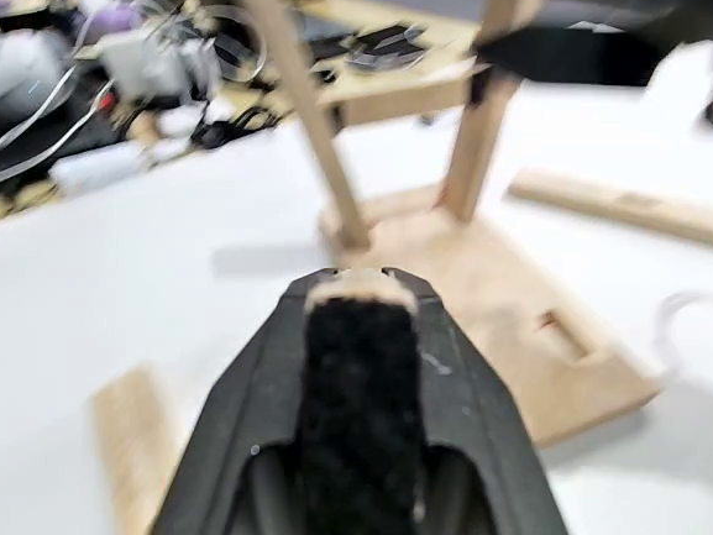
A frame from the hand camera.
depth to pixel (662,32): 12.9 cm.
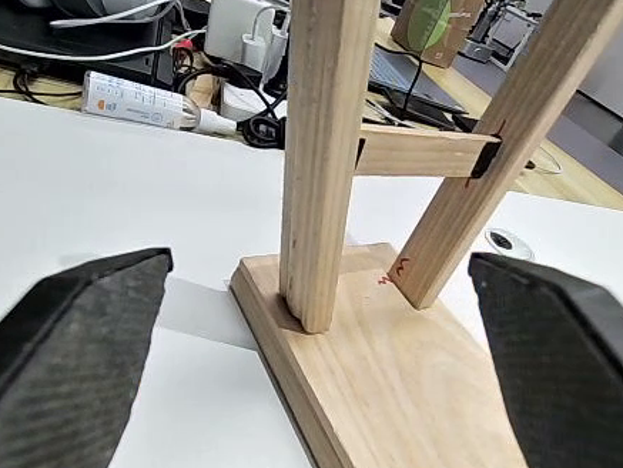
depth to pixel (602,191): 77.3 cm.
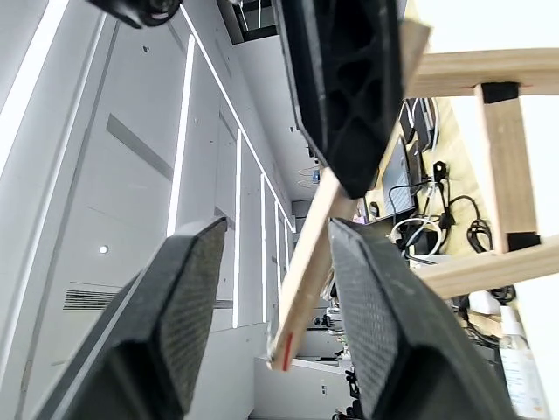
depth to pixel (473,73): 18.6 cm.
